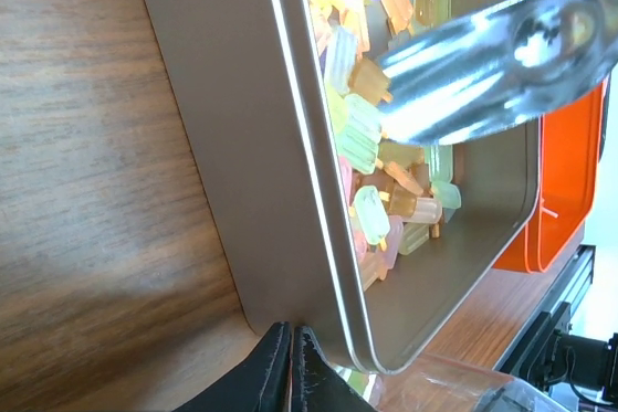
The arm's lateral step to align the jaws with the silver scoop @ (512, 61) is 9 cm to the right.
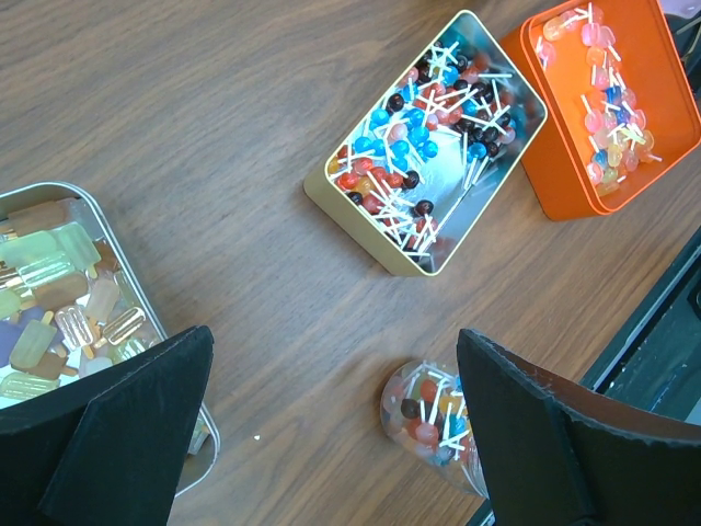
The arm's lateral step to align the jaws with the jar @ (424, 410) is 5 cm to the right.
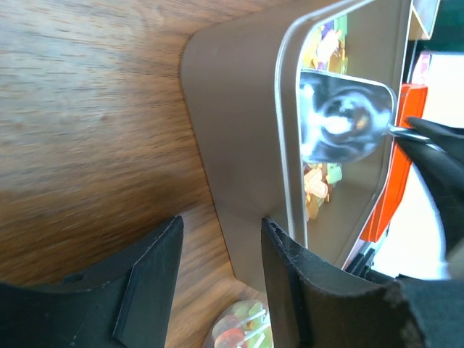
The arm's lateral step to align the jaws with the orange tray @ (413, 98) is 27 cm to the right.
